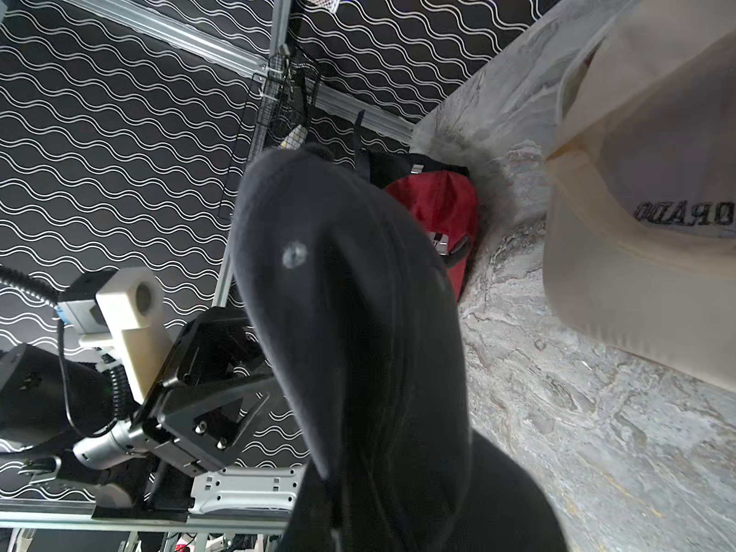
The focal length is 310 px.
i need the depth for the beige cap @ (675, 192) Estimated at 263 mm.
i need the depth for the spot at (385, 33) Estimated at 618 mm.
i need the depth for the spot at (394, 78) Estimated at 728 mm.
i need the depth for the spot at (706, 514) Estimated at 244 mm.
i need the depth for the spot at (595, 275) Estimated at 269 mm.
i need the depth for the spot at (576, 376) Estimated at 339 mm.
